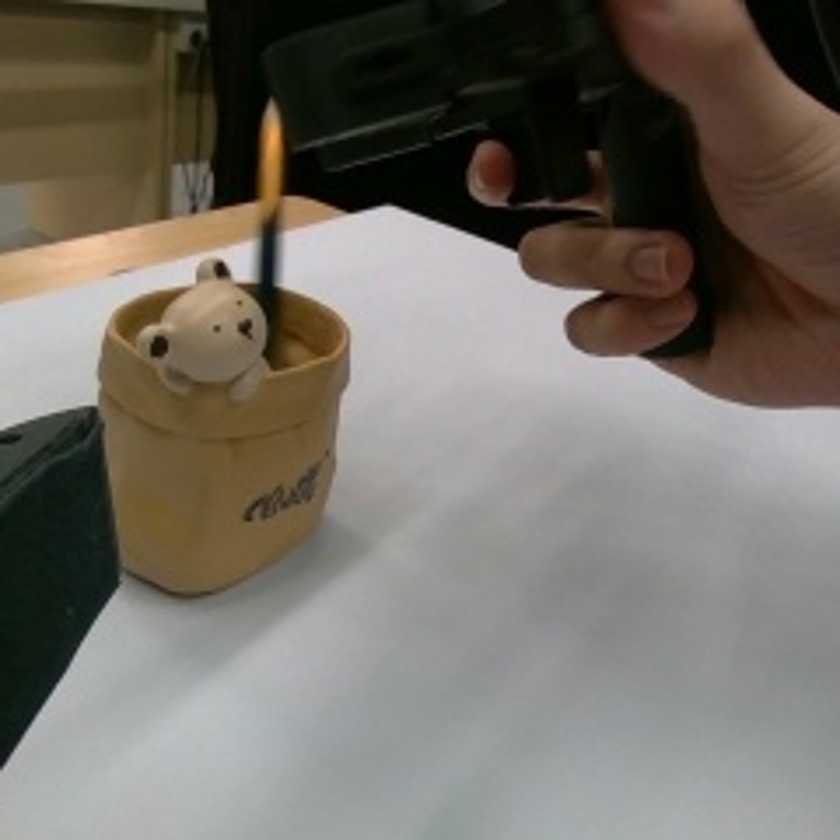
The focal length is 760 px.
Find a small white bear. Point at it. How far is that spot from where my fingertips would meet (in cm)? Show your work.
Where the fingertips would meet: pixel (476, 433), depth ≈ 11.2 cm
Small white bear: pixel (201, 341), depth ≈ 19.2 cm
Forward = object depth - fingertip depth = 19.2 - 11.2 = 8.0 cm
Right of the fingertips ≈ -6.2 cm
Down from the fingertips ≈ -2.2 cm
Straight-line distance = sqrt(forward^2 + right^2 + down^2) = sqrt(8.0^2 + (-6.2)^2 + (-2.2)^2) = 10.4 cm
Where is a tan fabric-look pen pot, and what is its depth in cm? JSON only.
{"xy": [222, 463], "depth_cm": 21.9}
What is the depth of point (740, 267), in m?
0.225
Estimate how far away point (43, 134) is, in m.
1.626
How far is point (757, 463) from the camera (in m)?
0.380
